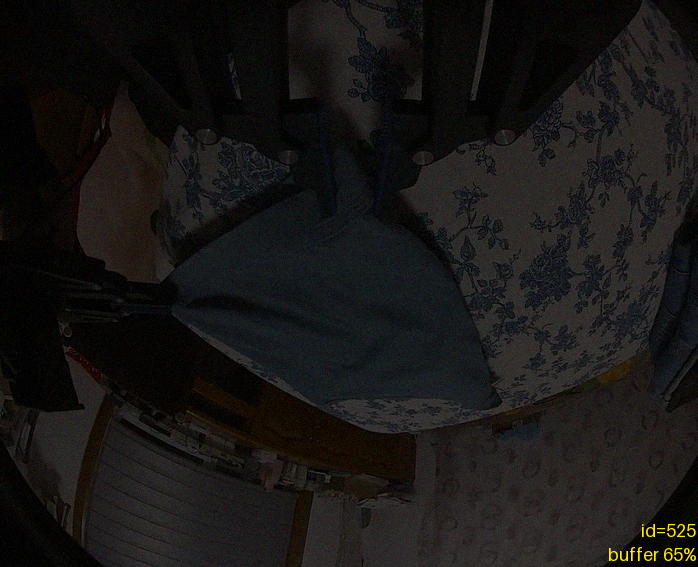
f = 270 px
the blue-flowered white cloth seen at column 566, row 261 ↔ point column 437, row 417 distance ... 32.4 centimetres
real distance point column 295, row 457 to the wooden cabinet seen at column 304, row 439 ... 11.7 centimetres
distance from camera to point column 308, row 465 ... 136.6 centimetres
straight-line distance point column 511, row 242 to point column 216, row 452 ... 172.2 centimetres
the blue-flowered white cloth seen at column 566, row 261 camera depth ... 15.3 centimetres
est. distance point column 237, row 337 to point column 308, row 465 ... 161.6 centimetres
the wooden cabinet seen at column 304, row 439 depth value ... 125.3 centimetres
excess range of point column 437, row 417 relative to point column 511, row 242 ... 21.8 centimetres
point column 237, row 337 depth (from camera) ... 24.4 centimetres
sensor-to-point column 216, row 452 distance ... 115.7 centimetres
